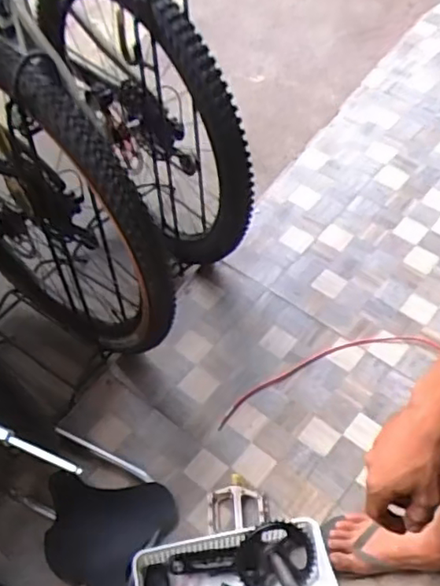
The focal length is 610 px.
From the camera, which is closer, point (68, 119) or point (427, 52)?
point (68, 119)

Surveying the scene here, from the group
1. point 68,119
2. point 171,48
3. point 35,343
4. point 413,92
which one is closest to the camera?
point 68,119

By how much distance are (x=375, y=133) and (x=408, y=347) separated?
715mm

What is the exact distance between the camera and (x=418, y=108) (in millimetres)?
1889

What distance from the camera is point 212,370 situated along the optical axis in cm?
132.8

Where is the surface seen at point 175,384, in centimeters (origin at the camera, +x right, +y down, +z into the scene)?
(-9.5, 19.6, 129.3)

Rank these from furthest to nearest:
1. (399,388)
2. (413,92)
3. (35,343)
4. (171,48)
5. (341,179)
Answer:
(413,92), (341,179), (35,343), (399,388), (171,48)

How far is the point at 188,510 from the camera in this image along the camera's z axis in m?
1.131

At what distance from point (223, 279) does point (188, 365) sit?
0.243m

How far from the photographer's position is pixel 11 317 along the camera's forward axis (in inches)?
58.95

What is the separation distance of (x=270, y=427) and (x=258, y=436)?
33 mm

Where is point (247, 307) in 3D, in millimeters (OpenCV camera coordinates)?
(63, 36, 1434)

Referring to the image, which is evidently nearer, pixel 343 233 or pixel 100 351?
pixel 100 351

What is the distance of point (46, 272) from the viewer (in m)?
1.468

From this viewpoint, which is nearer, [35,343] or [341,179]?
[35,343]

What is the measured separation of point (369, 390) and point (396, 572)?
36.4 cm

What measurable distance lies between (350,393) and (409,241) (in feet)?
1.519

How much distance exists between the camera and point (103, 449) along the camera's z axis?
1206mm

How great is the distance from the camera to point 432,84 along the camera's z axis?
1.955m

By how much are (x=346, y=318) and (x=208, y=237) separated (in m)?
0.363

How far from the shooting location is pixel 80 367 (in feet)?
4.559

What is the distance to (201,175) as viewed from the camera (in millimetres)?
1323

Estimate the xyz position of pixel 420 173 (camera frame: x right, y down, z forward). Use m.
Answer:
(0.535, -0.318, 1.691)
